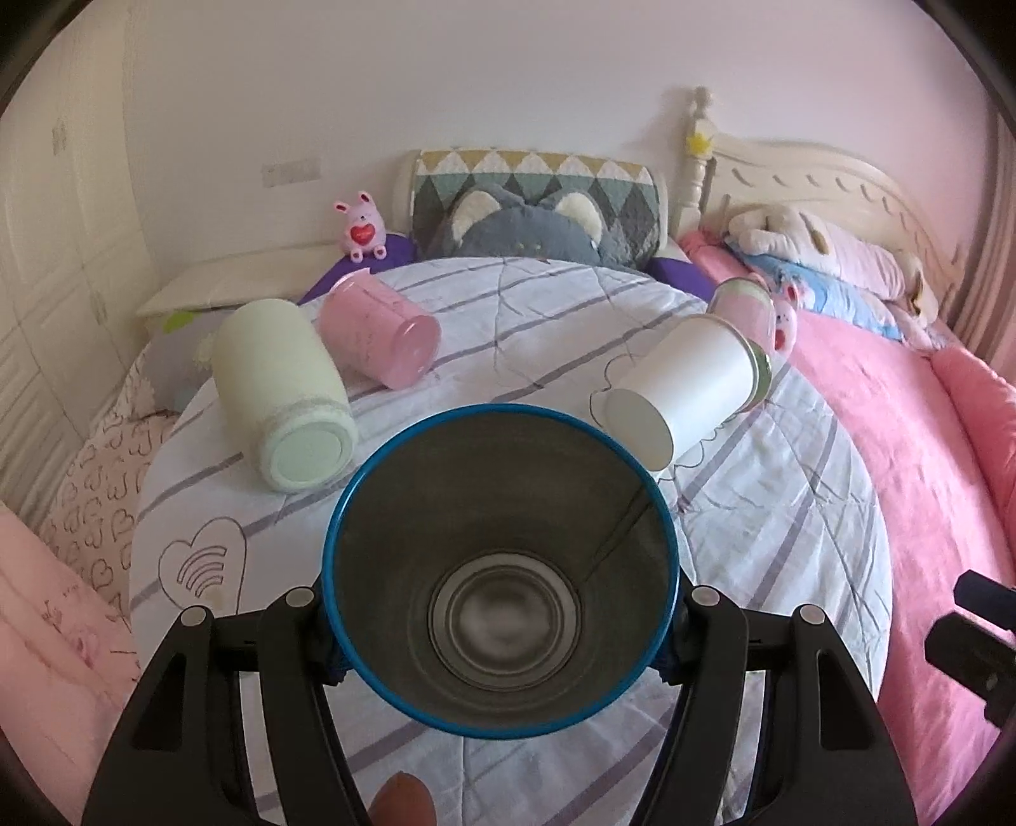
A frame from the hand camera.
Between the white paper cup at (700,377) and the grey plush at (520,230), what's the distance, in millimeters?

~738 millimeters

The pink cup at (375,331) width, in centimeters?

Probably around 5.6 centimeters.

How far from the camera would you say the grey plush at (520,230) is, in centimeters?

Its depth is about 80.9 centimeters.

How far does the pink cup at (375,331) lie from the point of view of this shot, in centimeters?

Its depth is about 22.9 centimeters.

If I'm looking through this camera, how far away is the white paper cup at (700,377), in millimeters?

About 192 millimeters.

